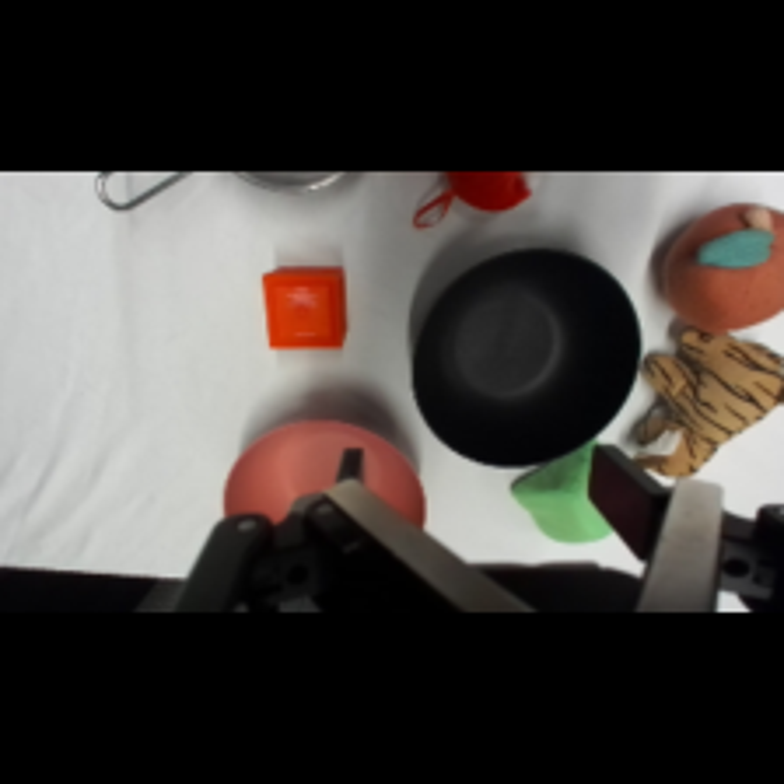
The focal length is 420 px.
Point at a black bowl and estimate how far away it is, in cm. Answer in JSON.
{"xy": [526, 355], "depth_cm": 38.5}
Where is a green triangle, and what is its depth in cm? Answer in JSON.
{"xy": [561, 495], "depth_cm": 39.1}
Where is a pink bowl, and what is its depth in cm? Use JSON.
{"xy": [323, 470], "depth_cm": 42.2}
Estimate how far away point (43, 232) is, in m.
0.340
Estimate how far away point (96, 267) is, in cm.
35.1
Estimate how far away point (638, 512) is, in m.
0.120
